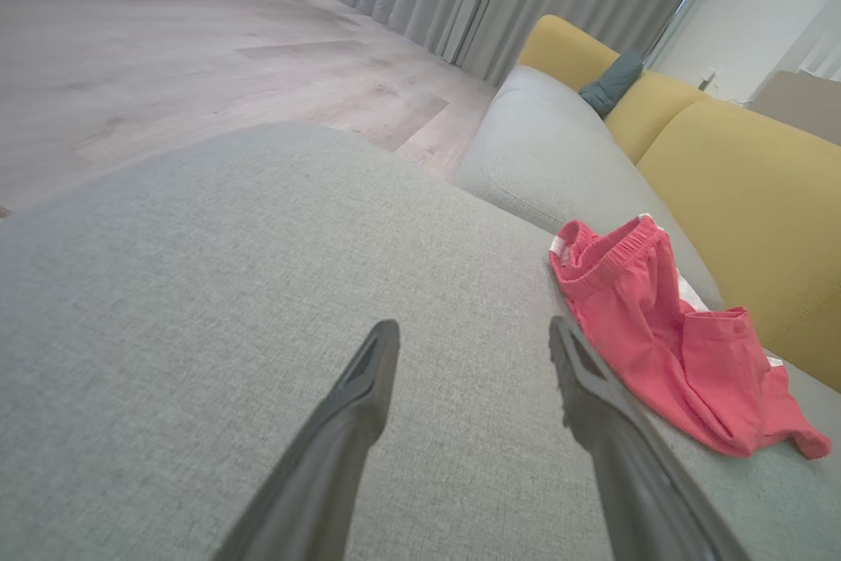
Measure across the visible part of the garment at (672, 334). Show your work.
True size: about 26.5 cm
Opposite edges: (563, 227), (780, 440)
Size in pixels = sqrt((780 - 563)^2 + (440 - 227)^2) = 304 px
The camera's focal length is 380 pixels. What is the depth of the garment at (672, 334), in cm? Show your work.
Depth = focal length * true size / size in pixels = 380 * 26.5 / 304 = 33.1 cm
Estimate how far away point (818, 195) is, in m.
0.699
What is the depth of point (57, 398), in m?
0.143
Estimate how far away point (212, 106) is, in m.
1.056
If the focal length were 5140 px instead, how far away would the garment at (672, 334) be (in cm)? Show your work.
Depth = focal length * true size / size in pixels = 5140 * 26.5 / 304 = 448.1 cm
